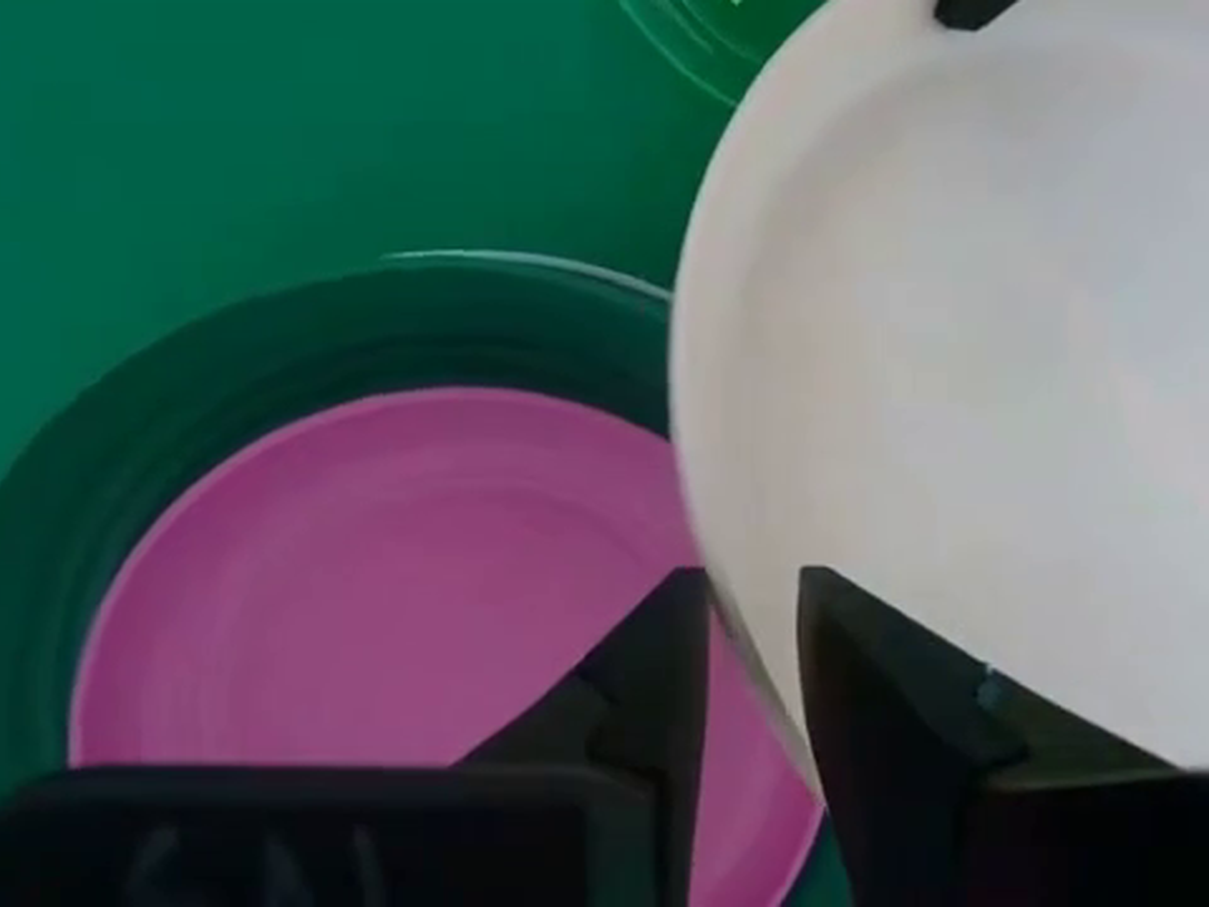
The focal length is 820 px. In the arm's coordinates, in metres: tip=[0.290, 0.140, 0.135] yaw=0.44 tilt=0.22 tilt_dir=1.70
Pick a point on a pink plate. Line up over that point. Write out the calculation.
Pink plate: at (394, 568)
Where the gripper would land: (742, 583)
Error right in the picture ≈ -0.077 m
Error up in the picture ≈ -0.027 m
Picture right, in the arm's axes = (cos(yaw), sin(yaw)) = (cos(0.44), sin(0.44)) = (0.905, 0.426)
Picture up, in the arm's axes = (-sin(yaw), cos(yaw)) = (-0.426, 0.905)
Move = error right · picture right + error up · picture up = -0.077 · (0.905, 0.426) + (-0.027) · (-0.426, 0.905) = (-0.058, -0.057) m
Goal = tip + move = (0.290, 0.140) + (-0.058, -0.057) = (0.232, 0.083) m
Distance to move = √((-0.058)² + (-0.057)²) = 0.081 m
Lined up before the move (within 0.02 m)? 0.081 ≥ 0.02, so no
